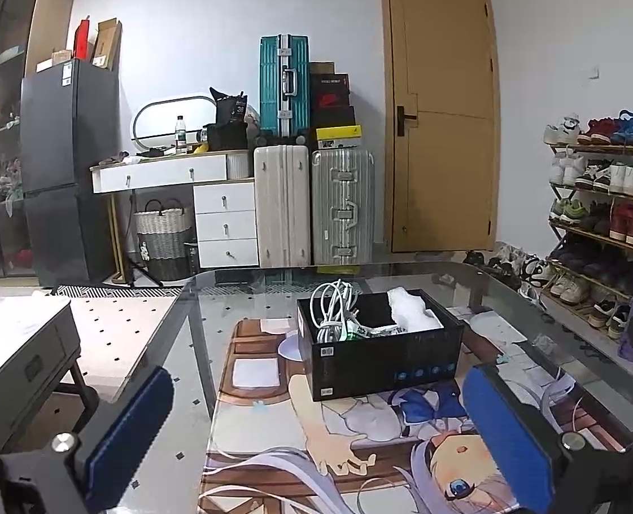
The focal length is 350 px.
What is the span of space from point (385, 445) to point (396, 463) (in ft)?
0.082

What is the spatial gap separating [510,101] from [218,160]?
6.856ft

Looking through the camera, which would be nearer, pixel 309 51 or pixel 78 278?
pixel 78 278

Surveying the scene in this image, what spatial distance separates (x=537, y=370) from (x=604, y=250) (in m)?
1.520

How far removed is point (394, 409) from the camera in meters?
0.337

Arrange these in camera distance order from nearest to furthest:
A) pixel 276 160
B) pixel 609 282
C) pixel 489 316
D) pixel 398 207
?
pixel 489 316 → pixel 609 282 → pixel 276 160 → pixel 398 207

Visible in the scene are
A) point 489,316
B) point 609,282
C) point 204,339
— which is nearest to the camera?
point 204,339

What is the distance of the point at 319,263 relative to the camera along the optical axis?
1.964 m

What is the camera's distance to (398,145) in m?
2.288

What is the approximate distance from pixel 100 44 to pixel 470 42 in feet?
9.017

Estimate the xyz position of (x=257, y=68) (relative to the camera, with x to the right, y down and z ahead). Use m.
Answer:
(-0.395, -1.270, 2.067)

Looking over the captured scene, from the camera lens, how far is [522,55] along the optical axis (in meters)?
1.824

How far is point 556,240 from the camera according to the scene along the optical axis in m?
1.796

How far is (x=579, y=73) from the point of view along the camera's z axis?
4.458ft

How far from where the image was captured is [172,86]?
2041mm

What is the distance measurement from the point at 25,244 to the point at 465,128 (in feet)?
10.762

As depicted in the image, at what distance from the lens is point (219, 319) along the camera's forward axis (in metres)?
0.558

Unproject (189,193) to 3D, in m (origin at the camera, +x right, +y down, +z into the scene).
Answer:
(-0.765, -0.384, 1.972)

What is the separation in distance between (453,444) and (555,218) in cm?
172.1

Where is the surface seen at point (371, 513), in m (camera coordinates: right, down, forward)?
(0.042, 0.197, 0.211)

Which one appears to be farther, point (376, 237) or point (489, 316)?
point (376, 237)

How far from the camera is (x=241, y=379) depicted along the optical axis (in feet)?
1.277
